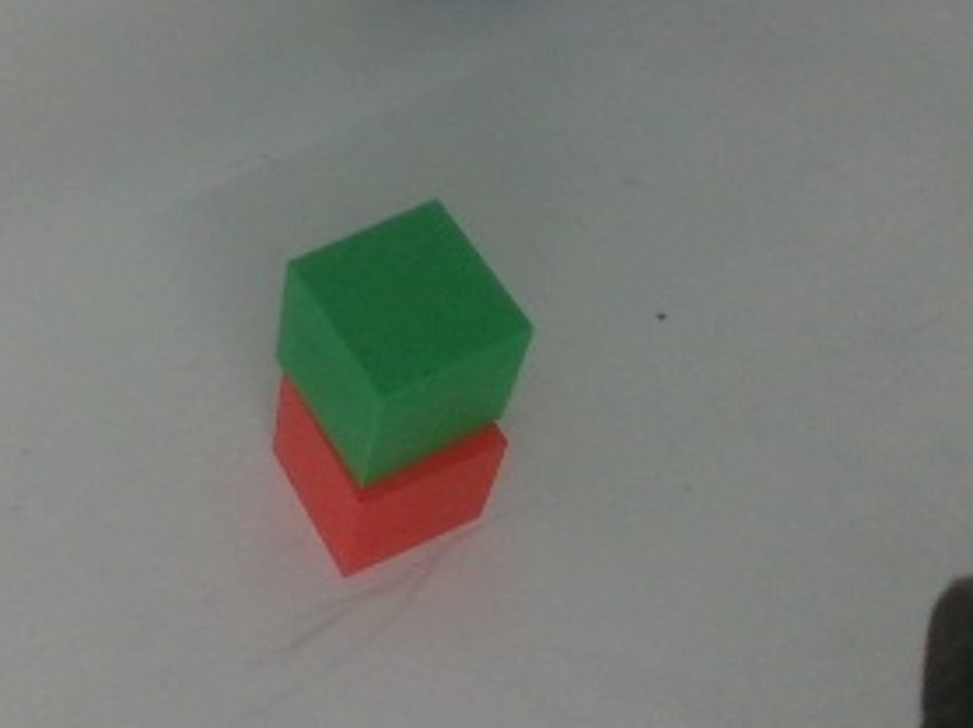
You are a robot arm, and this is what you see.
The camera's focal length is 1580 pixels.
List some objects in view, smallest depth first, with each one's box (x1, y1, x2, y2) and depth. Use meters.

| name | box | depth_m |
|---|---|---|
| green cube | [280, 203, 532, 483] | 0.434 |
| red cube | [273, 378, 508, 578] | 0.485 |

